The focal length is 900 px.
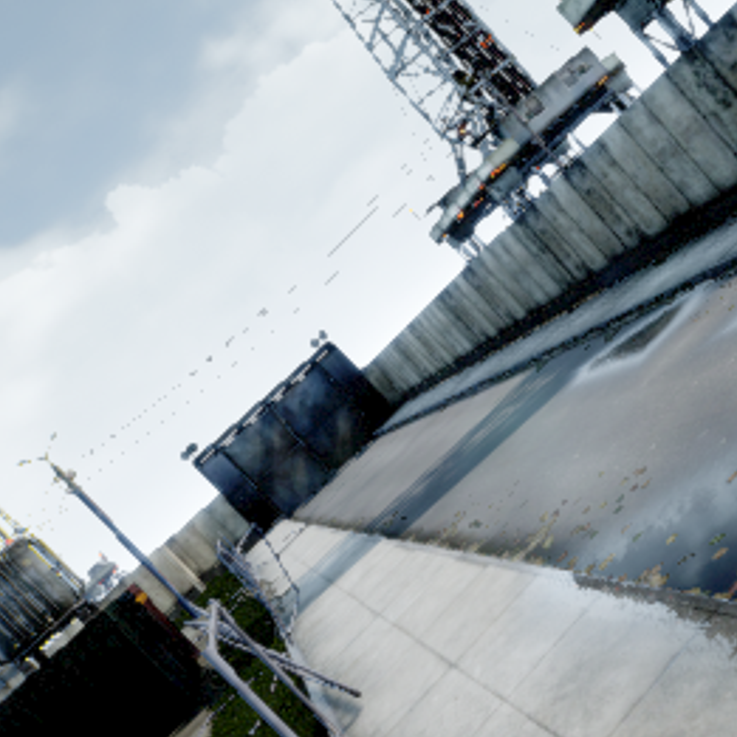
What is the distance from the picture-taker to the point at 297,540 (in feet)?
116

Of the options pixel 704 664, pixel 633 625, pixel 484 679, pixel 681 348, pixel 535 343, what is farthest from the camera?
pixel 535 343

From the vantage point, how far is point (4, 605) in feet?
94.2

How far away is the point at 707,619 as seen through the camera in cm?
620

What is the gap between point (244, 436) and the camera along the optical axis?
55144mm

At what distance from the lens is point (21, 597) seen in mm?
29299

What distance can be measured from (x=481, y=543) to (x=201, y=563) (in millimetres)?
42146

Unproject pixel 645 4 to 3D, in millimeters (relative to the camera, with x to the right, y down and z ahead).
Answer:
(7857, -10193, 24751)

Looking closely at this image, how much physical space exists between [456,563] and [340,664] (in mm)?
2325

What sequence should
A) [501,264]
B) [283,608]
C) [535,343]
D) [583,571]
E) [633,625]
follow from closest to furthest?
1. [633,625]
2. [583,571]
3. [283,608]
4. [535,343]
5. [501,264]

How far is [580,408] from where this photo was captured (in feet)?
54.3

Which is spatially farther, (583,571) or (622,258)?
(622,258)

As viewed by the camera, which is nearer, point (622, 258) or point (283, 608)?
point (283, 608)

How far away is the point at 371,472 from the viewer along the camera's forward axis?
3790 centimetres

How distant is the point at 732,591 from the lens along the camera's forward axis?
6.67m

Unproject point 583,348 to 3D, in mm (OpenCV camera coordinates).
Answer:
(5455, -484, 22124)

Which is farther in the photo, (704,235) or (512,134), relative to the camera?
(512,134)

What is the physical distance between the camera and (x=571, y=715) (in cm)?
662

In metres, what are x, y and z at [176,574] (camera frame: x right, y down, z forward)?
(-10.08, 11.20, 50.12)

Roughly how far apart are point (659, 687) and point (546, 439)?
10736 millimetres

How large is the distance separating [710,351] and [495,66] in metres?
45.8

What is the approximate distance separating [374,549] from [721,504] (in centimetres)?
1242

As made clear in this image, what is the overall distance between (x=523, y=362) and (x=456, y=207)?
86.5 feet
